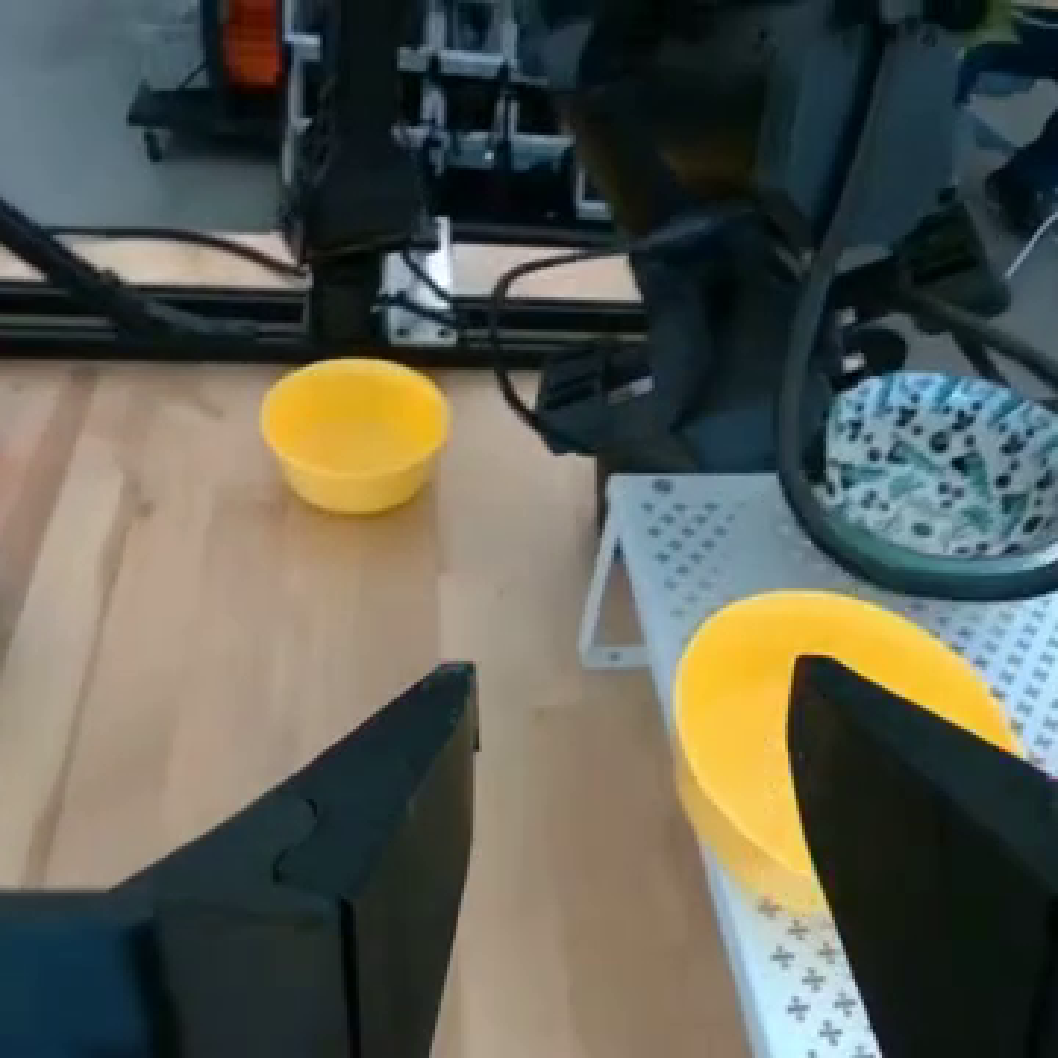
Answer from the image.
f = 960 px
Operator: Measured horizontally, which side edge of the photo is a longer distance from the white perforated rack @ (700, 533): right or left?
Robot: left
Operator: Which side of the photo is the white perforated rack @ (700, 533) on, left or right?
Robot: right
